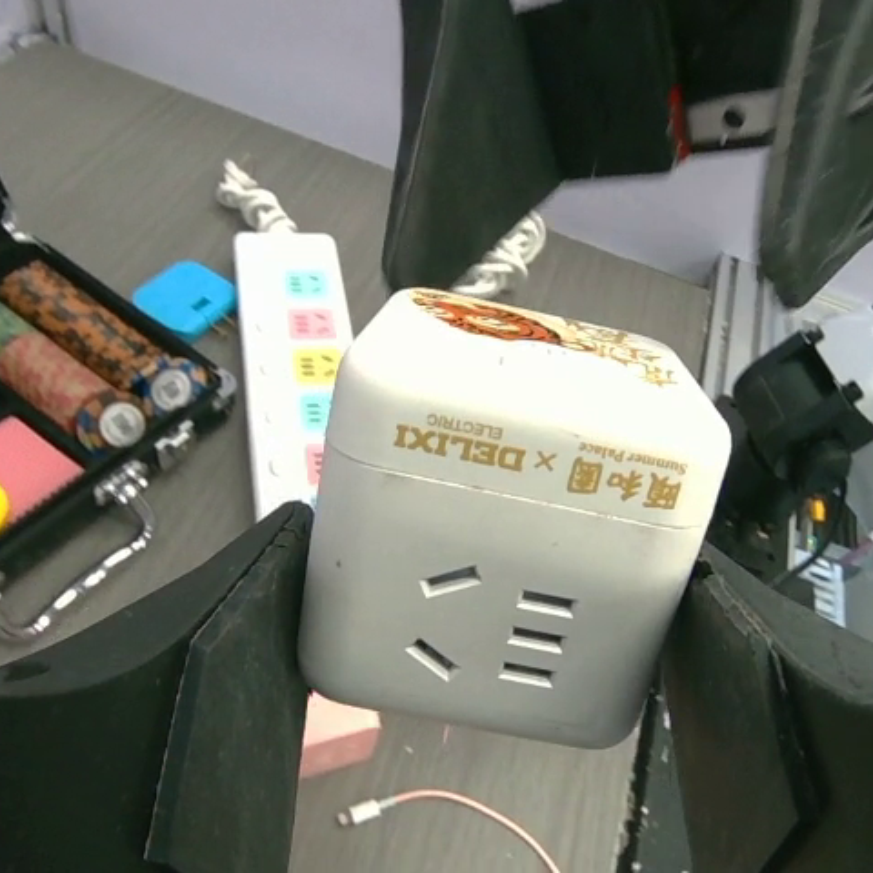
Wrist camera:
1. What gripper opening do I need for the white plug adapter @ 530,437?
2.1 in
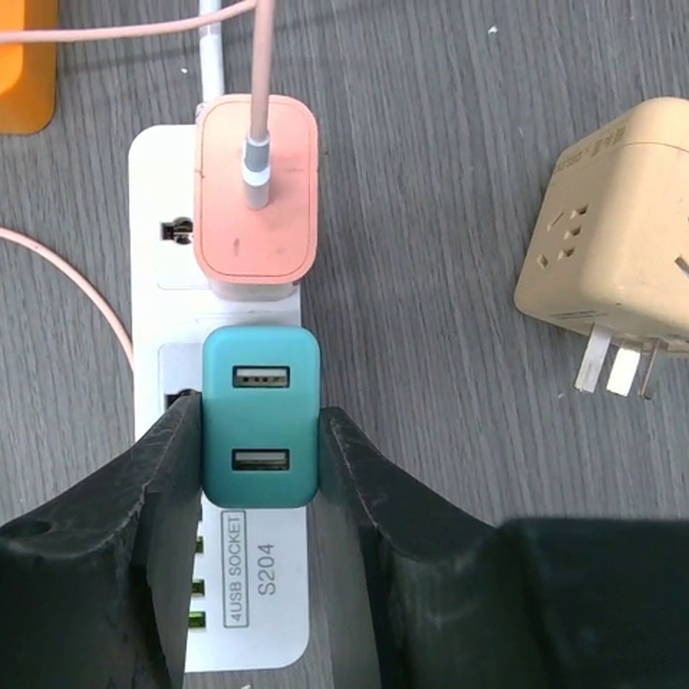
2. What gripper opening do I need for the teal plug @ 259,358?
1.0 in
